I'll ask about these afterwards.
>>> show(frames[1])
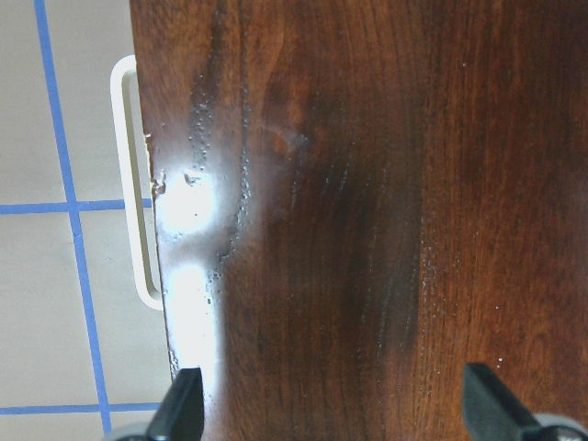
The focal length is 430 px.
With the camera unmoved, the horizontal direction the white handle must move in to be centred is right.
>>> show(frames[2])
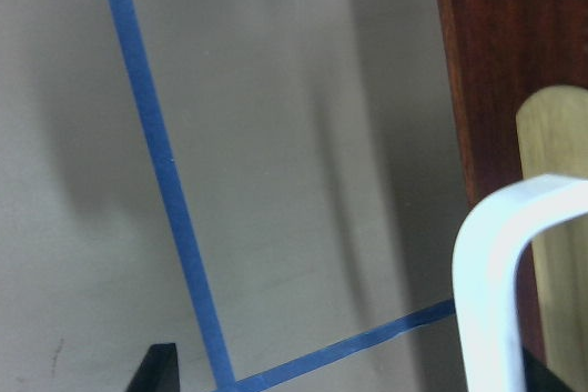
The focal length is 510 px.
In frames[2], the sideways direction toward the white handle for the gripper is right.
